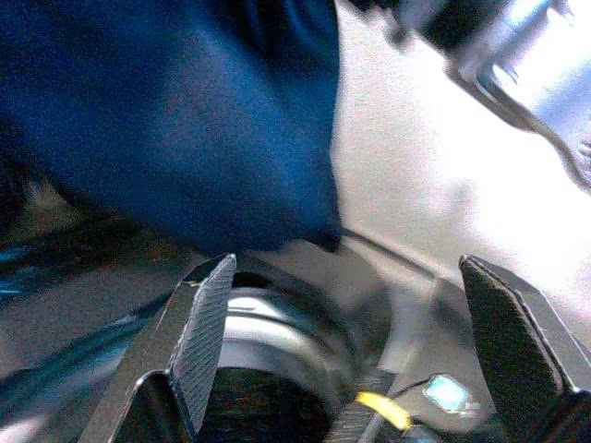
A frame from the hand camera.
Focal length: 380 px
> When you look at this photo, can you tell me which of the two, pixel (356, 356) or pixel (43, 269), is positioned farther away from the camera that took it? Tell me briefly.
That's pixel (356, 356).
> What's the range from the camera to pixel (57, 293)? In meters, please. Tell me briefly.
That's 0.341 m.
> From the camera, how far is pixel (174, 415)? In meters, please. Tell me briefly.
That's 0.072 m.
